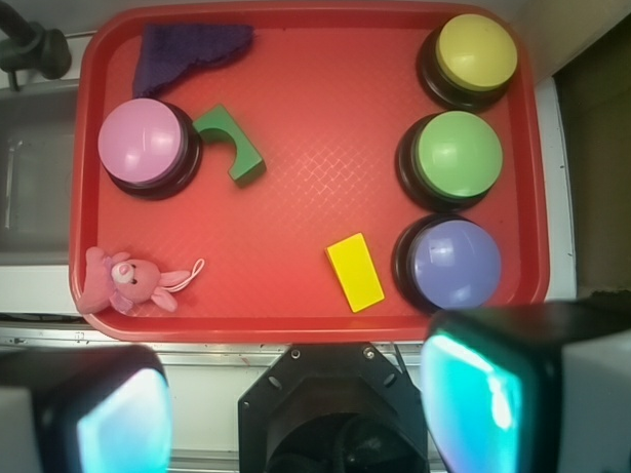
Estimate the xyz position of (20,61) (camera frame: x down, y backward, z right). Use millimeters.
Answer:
(-161, -269, -268)

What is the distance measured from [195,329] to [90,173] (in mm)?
164

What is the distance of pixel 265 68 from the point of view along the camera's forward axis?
307 mm

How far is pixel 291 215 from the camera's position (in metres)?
0.296

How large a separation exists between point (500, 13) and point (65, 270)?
1.546 ft

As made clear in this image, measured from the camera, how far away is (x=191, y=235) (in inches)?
11.39

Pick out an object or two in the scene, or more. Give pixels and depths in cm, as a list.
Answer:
- block (237, 142): 27.0 cm

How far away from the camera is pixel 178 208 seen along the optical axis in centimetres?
29.1

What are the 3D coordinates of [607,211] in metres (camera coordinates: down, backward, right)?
(-0.022, -0.281, 0.253)

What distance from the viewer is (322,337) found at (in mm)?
277

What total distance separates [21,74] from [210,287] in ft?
0.947

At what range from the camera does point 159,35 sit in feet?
0.970

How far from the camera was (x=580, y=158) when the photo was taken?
12.06 inches

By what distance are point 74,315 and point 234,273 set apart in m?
0.147

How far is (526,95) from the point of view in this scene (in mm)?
303
